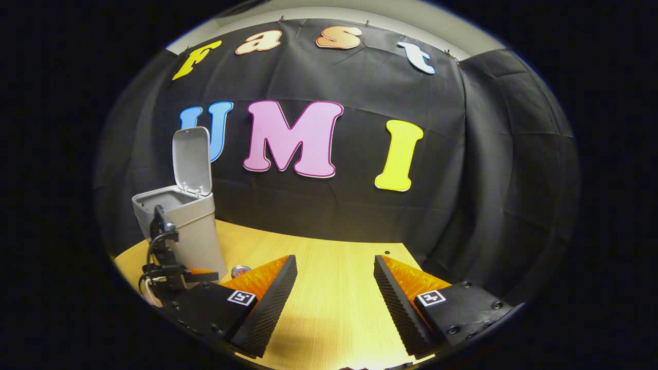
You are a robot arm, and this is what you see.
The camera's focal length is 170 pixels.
Which lies at the greater depth: the surface at [453, 211] or the surface at [404, 116]? Answer: The surface at [453, 211]
Depth order question: does the surface at [300, 103] come after the surface at [277, 177] going away from the camera? Answer: Nope
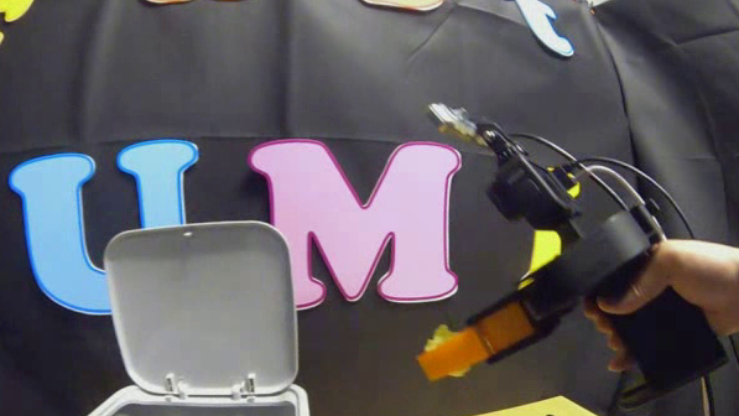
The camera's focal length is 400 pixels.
Which lies at the greater depth: the surface at [334, 315] or the surface at [583, 149]? Answer: The surface at [583, 149]
Depth order question: does the surface at [336, 214] come after the surface at [488, 374] going away from the camera? Answer: Nope
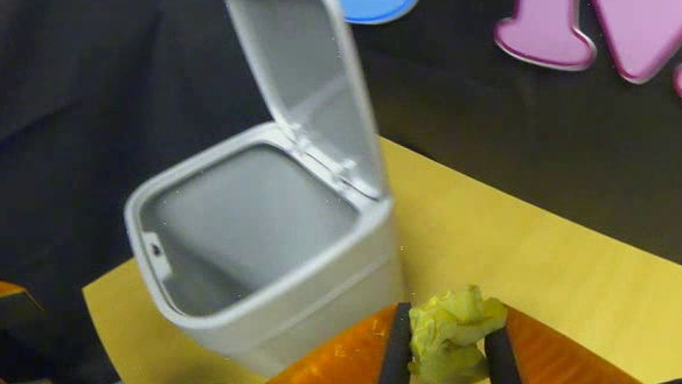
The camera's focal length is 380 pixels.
Which lies at the greater depth: the surface at [463, 215] or the surface at [436, 44]? Answer: The surface at [463, 215]
Depth order question: does the surface at [261, 222] come after the surface at [277, 138] going away from the camera? Answer: Yep
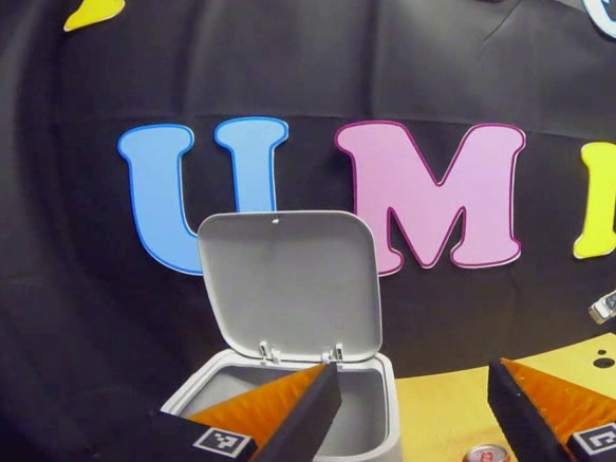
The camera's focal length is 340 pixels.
Which lies at the greater depth: the surface at [541, 311] or the surface at [391, 29]? Answer: The surface at [541, 311]
Depth order question: does the surface at [310, 43] come after the surface at [359, 318] going away from the camera? Answer: Yep
